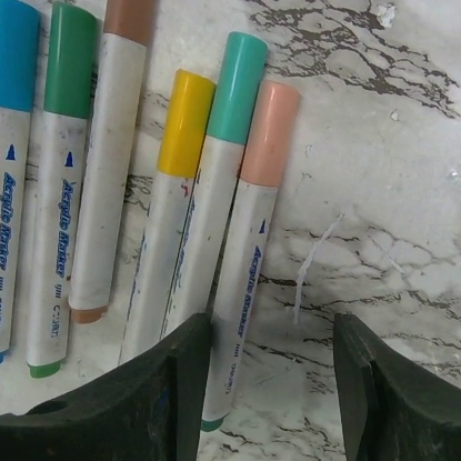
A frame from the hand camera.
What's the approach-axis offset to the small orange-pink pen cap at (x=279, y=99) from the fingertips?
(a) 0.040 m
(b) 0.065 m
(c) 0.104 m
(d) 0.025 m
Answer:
(a) 0.040 m
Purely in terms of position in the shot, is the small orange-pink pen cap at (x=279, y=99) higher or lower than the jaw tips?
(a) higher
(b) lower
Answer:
(a) higher
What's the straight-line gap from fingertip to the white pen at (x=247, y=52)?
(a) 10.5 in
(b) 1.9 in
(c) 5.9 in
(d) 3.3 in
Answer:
(d) 3.3 in
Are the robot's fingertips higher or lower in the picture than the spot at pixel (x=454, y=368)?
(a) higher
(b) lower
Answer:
(a) higher
